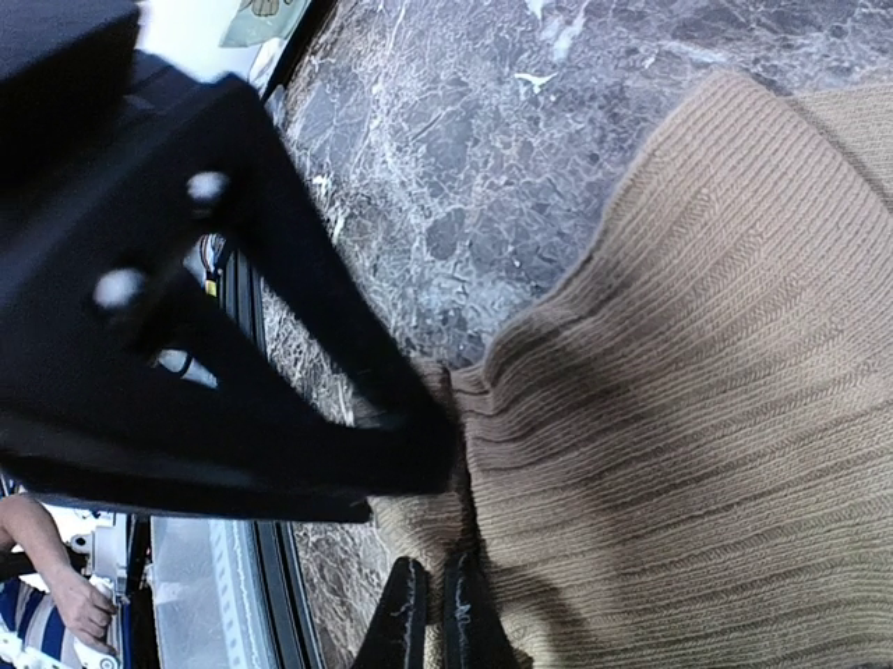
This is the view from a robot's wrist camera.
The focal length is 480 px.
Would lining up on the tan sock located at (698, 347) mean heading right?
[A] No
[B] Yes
[B] Yes
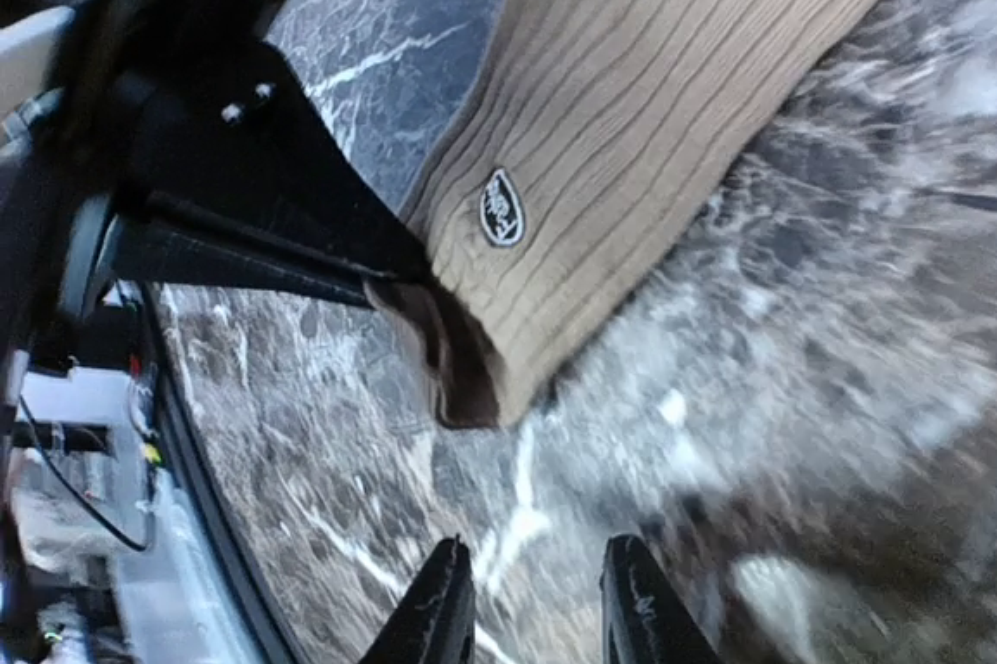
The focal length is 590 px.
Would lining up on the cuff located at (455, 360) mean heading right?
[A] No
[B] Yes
[A] No
